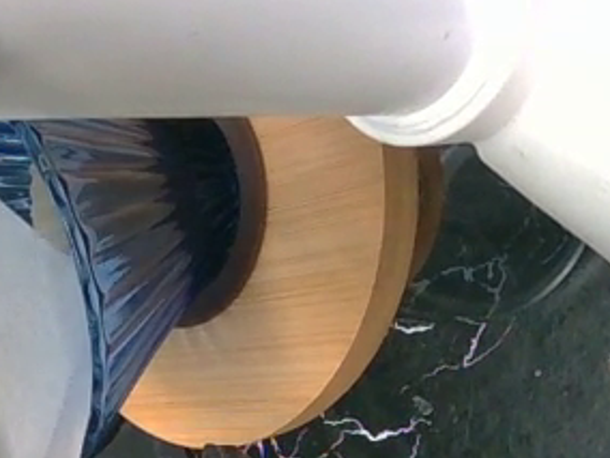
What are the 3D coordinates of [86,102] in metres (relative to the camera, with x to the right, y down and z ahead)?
(-0.022, -0.013, 0.093)

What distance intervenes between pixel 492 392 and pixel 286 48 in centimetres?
24.5

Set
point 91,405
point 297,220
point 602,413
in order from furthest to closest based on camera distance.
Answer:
point 602,413 → point 297,220 → point 91,405

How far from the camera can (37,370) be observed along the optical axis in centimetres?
14.7

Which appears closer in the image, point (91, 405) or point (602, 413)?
point (91, 405)

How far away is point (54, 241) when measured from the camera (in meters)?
0.155

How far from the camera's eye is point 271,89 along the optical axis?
0.113m

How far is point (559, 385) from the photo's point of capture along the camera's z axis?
319 mm

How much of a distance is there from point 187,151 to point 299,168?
24 mm

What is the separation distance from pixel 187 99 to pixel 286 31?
0.014 metres

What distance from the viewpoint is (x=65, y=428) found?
0.152 metres

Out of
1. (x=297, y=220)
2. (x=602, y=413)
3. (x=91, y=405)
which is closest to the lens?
(x=91, y=405)

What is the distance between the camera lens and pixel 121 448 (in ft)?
1.539

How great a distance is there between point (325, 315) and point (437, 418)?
0.166 meters

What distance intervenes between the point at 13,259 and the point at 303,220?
69 mm

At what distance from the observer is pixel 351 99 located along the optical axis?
0.129 meters

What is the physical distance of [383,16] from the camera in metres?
0.122

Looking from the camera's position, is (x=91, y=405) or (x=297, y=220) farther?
(x=297, y=220)

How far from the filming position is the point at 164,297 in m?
0.191

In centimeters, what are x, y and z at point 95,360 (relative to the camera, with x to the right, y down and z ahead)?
(-3.7, 2.3, 15.9)

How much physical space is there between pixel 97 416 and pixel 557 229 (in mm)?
196

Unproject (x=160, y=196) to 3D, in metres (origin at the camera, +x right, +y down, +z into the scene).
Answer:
(-0.030, -0.007, 0.190)
